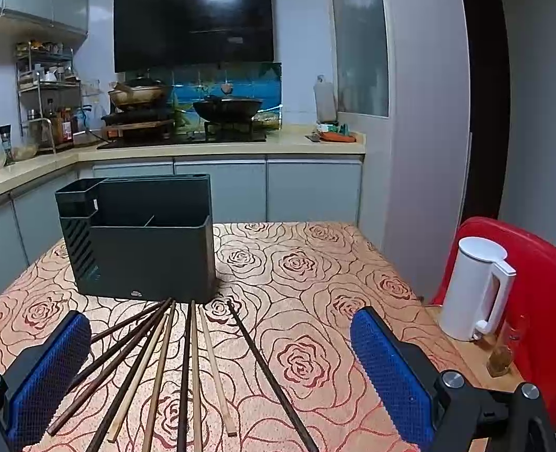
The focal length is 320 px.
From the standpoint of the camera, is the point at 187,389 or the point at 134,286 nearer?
the point at 187,389

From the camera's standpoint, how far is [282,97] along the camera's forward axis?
166.2cm

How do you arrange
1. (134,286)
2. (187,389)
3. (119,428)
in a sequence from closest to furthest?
(119,428), (187,389), (134,286)

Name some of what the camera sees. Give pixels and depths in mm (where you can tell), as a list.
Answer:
- red chair [548, 299]
- white kettle [480, 294]: 630 mm
- dark utensil holder [145, 246]: 386 mm
- rose-patterned tablecloth [307, 278]: 497 mm

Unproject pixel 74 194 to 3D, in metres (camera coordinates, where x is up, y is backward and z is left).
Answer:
(0.042, -0.352, 0.258)

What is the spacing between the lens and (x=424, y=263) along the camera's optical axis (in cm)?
110.8

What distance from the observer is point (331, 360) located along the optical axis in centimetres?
33.3

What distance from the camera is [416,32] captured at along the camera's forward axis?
2.699ft

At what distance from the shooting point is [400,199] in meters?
1.02

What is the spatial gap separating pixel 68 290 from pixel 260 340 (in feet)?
1.03

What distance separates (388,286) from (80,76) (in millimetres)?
1926

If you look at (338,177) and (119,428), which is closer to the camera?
(119,428)

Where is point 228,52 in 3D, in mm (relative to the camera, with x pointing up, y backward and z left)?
(878, -1447, 222)

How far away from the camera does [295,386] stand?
295 millimetres

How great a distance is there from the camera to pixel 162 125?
1353 millimetres

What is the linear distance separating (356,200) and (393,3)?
2.549 ft

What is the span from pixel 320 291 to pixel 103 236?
0.31 meters

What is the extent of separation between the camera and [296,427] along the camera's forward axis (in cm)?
24.5
